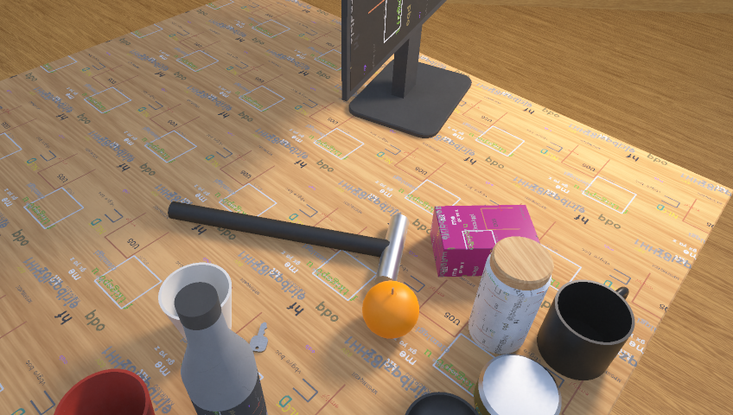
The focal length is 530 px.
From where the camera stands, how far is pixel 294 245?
0.72 m

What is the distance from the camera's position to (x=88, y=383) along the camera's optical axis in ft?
1.53

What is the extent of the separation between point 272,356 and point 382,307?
0.14m

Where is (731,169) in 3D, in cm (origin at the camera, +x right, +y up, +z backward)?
(143.9, 14.8, -208.2)

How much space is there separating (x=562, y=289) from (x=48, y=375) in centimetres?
57.0

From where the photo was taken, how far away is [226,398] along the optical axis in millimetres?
424

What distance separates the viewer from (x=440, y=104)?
3.126ft

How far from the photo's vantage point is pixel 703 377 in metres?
1.44

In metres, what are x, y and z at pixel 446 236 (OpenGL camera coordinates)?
(0.100, -0.036, -0.663)

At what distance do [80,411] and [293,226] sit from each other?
0.33 m

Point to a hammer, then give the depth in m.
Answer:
(307,234), 0.702 m

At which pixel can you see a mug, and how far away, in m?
[589,320], 0.632 m

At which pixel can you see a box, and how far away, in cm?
[474,235], 66.5 cm

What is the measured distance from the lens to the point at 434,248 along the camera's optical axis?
70.9cm

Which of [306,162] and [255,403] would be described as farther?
[306,162]

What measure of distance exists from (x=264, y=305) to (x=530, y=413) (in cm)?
32.4

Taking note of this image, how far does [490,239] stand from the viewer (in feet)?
2.17

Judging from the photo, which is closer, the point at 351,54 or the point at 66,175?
the point at 351,54

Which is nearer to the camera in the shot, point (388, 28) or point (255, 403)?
point (255, 403)

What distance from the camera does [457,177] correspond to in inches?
32.56

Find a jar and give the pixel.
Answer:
(510,294)
